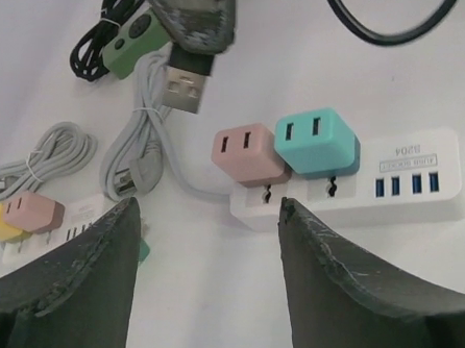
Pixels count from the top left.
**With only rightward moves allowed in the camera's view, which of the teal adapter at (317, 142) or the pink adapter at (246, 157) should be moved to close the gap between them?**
the pink adapter

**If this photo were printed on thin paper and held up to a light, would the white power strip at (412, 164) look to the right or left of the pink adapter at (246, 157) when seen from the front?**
right

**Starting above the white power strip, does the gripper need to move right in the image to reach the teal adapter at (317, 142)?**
no

